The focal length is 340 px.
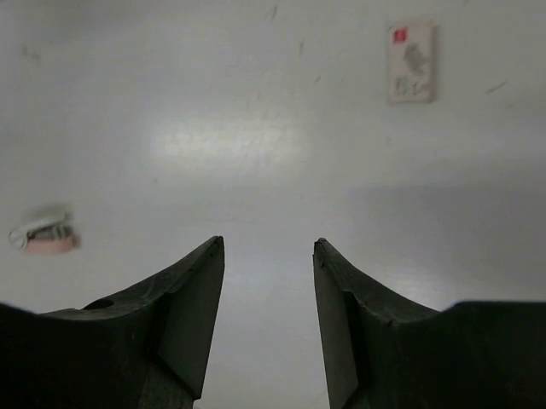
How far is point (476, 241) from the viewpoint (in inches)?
10.36

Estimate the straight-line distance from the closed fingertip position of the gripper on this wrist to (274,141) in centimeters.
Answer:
15.9

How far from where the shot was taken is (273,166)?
296 mm

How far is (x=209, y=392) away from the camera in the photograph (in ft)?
1.186

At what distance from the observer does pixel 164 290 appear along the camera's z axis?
86 millimetres

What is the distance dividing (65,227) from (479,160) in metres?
0.414

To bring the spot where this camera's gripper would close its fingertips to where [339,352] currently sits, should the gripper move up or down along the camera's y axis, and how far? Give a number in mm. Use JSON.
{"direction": "down", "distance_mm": 19}

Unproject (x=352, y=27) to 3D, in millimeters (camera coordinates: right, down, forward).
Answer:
(56, -136, 258)

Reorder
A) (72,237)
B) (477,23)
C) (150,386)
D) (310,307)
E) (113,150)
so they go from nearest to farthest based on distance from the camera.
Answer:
(150,386) < (477,23) < (310,307) < (113,150) < (72,237)

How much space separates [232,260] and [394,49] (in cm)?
22.7

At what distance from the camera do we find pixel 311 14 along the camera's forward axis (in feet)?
0.867

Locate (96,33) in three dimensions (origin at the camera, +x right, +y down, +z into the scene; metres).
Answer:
(-0.176, -0.161, 0.317)

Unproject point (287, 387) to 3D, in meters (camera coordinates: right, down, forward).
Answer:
(0.007, 0.186, 0.334)

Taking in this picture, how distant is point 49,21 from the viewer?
0.328 m

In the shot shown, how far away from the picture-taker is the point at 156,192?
33.2 centimetres

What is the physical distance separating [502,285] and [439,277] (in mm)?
46

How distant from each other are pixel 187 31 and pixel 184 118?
0.245 ft

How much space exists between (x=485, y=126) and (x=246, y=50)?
0.198m

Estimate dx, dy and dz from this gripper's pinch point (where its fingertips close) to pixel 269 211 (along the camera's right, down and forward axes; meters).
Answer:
(-0.005, -0.010, 0.156)

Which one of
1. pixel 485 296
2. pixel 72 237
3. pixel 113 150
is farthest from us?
pixel 72 237

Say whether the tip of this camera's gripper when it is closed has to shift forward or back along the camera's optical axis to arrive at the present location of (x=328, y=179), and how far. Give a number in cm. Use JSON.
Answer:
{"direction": "forward", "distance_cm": 13.6}

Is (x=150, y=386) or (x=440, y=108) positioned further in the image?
(x=440, y=108)

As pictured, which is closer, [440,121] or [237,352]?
[440,121]

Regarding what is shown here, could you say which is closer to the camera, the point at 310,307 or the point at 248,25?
the point at 248,25

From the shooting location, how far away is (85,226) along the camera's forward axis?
36.3cm

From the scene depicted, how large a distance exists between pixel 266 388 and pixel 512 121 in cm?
32.7

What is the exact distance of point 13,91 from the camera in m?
0.355
